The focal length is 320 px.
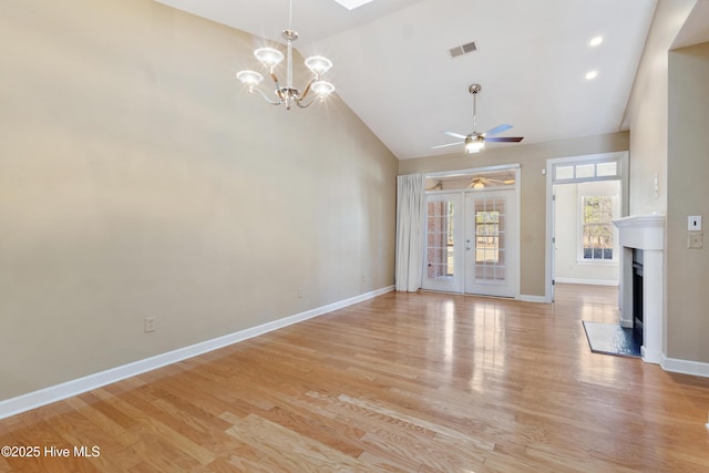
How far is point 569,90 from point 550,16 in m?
1.38

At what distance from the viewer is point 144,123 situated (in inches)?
110

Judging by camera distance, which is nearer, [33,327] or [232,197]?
[33,327]

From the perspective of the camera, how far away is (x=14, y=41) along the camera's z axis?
7.05 ft

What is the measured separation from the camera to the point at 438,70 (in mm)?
4367

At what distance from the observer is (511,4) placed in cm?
334

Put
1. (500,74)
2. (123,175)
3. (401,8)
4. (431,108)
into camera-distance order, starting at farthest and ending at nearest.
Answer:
(431,108) → (500,74) → (401,8) → (123,175)

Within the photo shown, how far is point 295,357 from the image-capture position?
3143 millimetres

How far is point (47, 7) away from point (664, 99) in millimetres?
5032

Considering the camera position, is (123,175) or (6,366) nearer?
(6,366)

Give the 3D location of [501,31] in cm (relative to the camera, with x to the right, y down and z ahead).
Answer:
(168, -235, 369)

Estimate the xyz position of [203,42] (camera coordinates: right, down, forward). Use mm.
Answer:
(-1527, -1958, 3252)

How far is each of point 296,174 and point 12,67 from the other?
8.85 feet

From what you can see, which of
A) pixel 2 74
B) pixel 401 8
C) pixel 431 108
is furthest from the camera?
pixel 431 108

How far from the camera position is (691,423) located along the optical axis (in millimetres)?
2025

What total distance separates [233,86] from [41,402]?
3.20m

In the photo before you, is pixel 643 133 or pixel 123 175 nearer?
pixel 123 175

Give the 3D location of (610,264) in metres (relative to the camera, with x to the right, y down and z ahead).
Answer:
(6.01, 0.65, 7.55)

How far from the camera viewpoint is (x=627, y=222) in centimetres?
344

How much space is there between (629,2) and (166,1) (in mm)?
4438

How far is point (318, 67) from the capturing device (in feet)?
7.77

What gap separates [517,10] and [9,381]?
5.38 m

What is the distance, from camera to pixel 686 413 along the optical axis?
214cm
